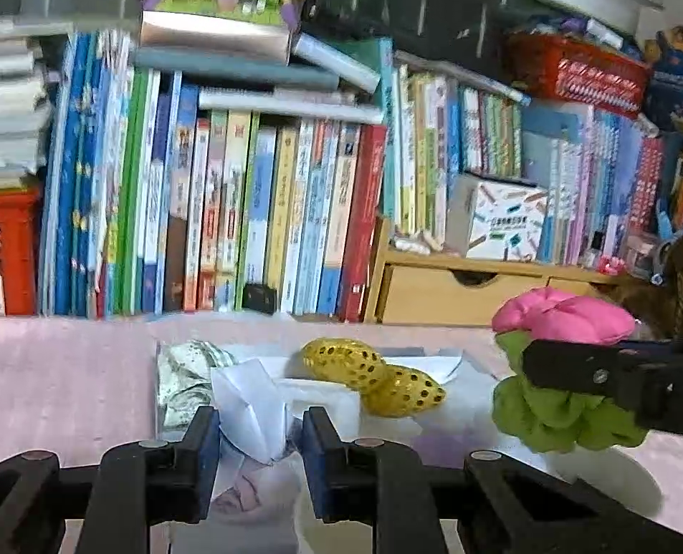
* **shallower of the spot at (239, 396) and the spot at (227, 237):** the spot at (239, 396)
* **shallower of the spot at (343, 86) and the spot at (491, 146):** the spot at (343, 86)
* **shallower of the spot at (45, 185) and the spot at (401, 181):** the spot at (45, 185)
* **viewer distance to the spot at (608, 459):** 11 inches
